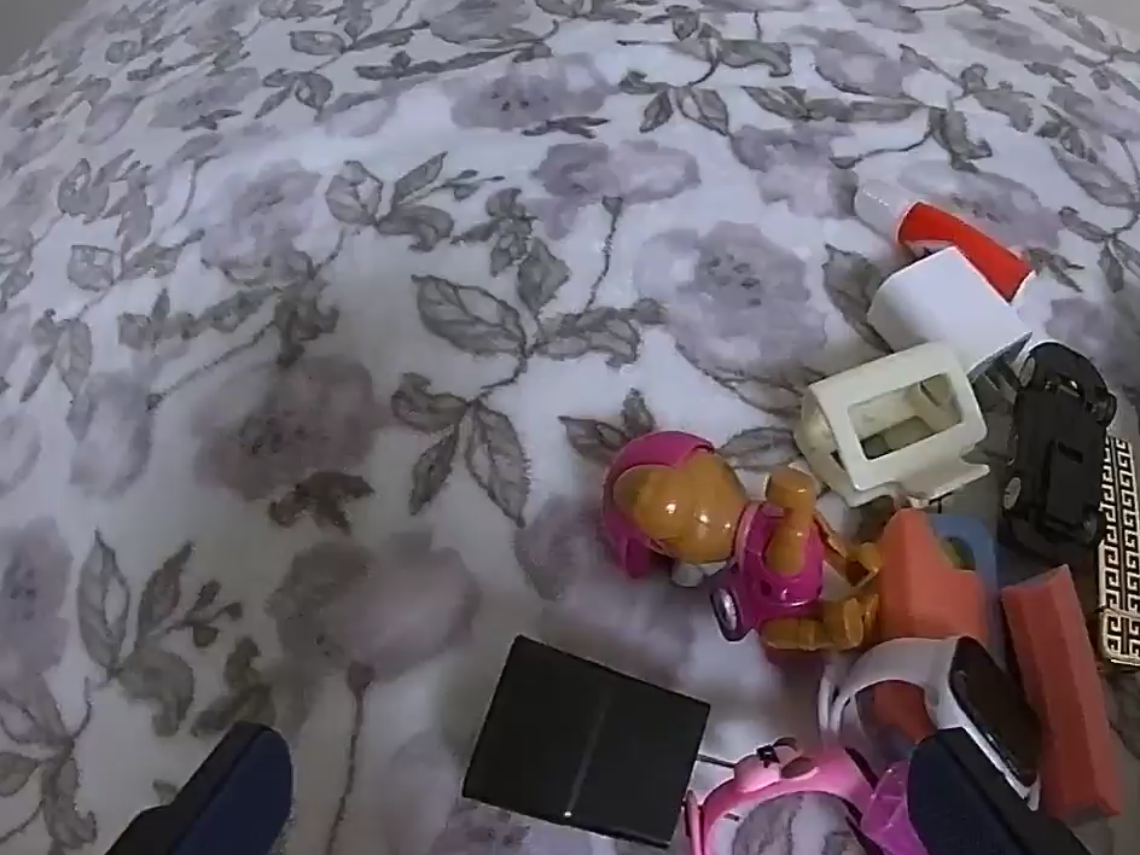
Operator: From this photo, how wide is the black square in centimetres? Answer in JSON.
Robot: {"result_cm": 5.0}
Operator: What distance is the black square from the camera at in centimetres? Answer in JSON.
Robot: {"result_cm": 16.6}
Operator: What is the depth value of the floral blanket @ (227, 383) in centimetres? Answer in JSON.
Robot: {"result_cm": 25.0}
